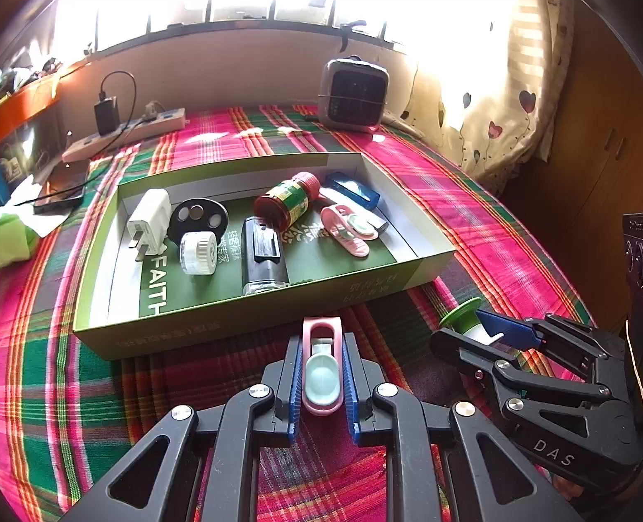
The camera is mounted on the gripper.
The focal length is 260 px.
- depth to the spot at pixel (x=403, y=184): 298 mm
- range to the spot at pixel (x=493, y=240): 254 mm
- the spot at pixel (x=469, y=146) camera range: 513 mm
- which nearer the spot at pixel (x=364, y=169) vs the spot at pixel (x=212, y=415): the spot at pixel (x=212, y=415)
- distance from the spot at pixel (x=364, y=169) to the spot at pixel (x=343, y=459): 248 mm
